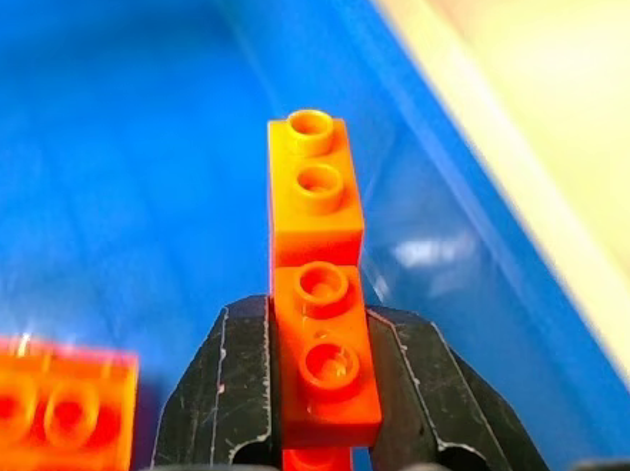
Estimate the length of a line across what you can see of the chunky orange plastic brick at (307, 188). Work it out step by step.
True size ~ 1.7 cm
Edges: (270, 189), (355, 187)
Apparent size = sqrt((355 - 270)**2 + (189 - 187)**2) = 85 px
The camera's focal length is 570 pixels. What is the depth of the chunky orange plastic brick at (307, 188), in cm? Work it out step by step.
Distance from the camera = focal length * true size / apparent size = 570 * 1.7 / 85 = 11.4 cm
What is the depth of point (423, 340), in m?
0.085
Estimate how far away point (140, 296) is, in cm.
17.5
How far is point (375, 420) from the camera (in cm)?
8.7
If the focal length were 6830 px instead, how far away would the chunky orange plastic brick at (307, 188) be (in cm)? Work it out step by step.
Distance from the camera = focal length * true size / apparent size = 6830 * 1.7 / 85 = 136.6 cm
